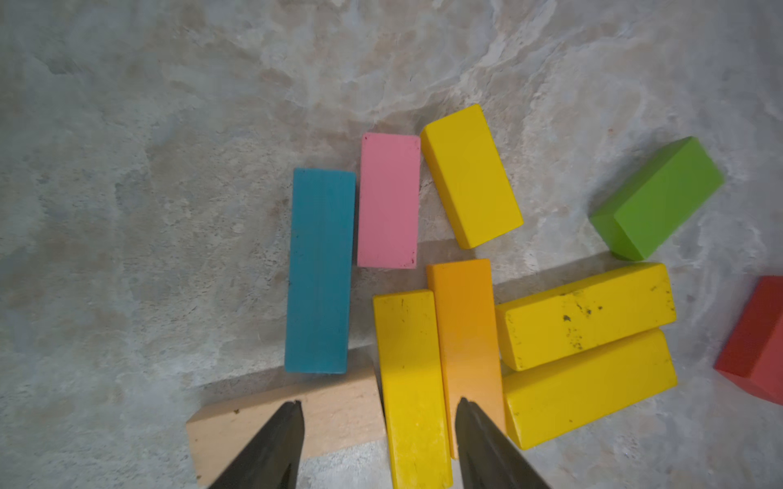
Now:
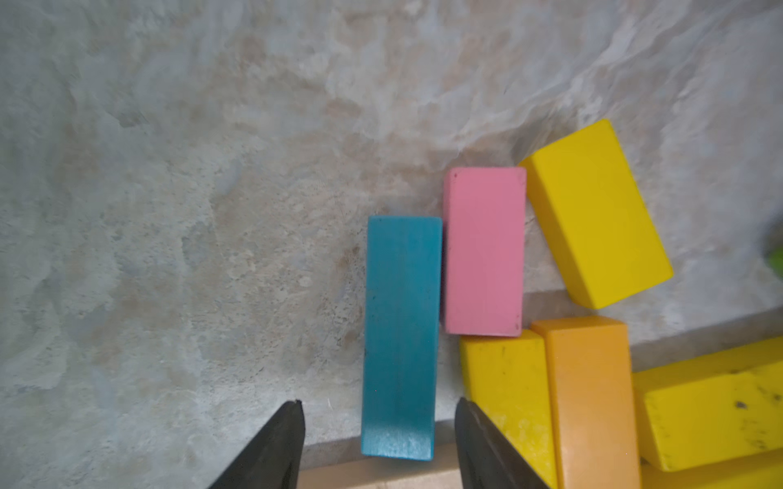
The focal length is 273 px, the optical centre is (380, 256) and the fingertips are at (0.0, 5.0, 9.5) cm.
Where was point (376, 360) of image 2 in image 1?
[298, 290]
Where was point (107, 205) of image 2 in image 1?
[33, 148]
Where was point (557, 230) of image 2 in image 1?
[445, 188]
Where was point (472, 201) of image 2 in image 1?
[379, 161]
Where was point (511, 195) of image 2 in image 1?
[408, 157]
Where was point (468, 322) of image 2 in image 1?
[375, 257]
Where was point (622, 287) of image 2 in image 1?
[488, 231]
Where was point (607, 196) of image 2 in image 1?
[479, 161]
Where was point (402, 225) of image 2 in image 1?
[323, 177]
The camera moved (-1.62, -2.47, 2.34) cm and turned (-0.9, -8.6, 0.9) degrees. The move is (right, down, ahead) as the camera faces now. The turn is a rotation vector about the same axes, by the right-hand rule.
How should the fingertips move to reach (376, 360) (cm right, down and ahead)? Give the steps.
In image 1: (298, 290)
Lens distortion: small
Corrected for the turn = (298, 290) rotated by (0.9, 8.6, -0.9) degrees = (342, 286)
Parallax in y = 286 - 360 = -74 px
Pixels from centre = 286 - 256 = 30 px
Depth = (focal length × move down - pixels from centre × move ahead) / parallax = (273 × (-2.47) - 30 × 2.34) / (-74) = (-674.31 - 70.2) / (-74) = -744.51 / (-74) = 10.1 cm
Right of the camera ≈ -0.1 cm
Down from the camera ≈ 3.6 cm
Offset = (right, down, depth) - fingertips = (-0.1, 3.6, 10.1) - (0.0, 5.0, 9.5) = (-0.1, -1.4, 0.6) cm
Between the fingers? maybe
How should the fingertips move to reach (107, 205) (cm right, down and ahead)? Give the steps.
In image 1: (33, 148)
Lens distortion: small, but non-square pixels can throw off triangulation
Depth by eye ≈ 12.4 cm
Right of the camera = (x - centre x) × depth / focal length = (107 - 380) × 12.4 / 273 = -12.4 cm
Down from the camera = (y - centre y) × depth / focal length = (205 - 256) × 12.4 / 273 = -2.3 cm
Offset = (right, down, depth) - fingertips = (-12.4, -2.3, 12.4) - (0.0, 5.0, 9.5) = (-12.4, -7.3, 2.9) cm
Between the fingers? no
